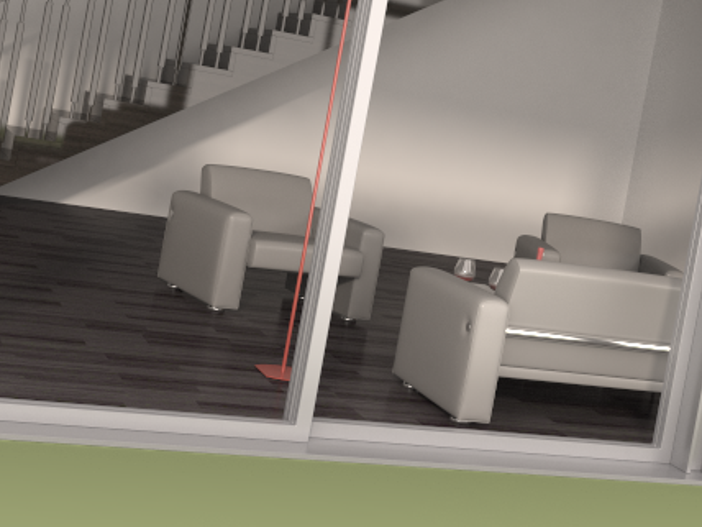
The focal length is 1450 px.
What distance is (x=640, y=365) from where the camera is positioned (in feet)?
20.6

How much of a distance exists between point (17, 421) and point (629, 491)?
84.7 inches

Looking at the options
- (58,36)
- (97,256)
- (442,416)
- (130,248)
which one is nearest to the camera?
(442,416)

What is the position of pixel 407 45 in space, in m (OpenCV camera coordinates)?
(0.47, -1.83, 12.17)

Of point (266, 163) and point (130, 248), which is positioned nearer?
point (130, 248)

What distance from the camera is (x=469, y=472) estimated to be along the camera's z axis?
5.27 meters

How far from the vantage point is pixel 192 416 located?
5.13 m

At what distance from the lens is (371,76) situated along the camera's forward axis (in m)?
5.09

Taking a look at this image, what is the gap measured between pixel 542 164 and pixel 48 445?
8.48 meters

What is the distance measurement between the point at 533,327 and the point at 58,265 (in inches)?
134

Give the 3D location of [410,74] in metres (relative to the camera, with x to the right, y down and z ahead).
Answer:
(0.50, -1.59, 12.23)

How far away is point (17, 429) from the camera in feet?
15.9

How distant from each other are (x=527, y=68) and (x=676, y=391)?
713 cm

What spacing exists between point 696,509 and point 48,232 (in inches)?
223

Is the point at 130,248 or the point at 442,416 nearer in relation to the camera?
the point at 442,416

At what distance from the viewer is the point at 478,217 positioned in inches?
497

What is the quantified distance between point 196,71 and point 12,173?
1449 mm

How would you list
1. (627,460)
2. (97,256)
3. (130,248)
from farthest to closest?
(130,248)
(97,256)
(627,460)

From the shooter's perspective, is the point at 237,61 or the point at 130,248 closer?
the point at 130,248

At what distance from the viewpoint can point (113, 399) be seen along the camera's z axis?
5522 millimetres

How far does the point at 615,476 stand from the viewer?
5.48 m

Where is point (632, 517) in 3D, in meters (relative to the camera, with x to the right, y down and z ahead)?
(0.96, 0.87, 4.99)

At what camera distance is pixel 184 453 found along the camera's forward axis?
4.93 m
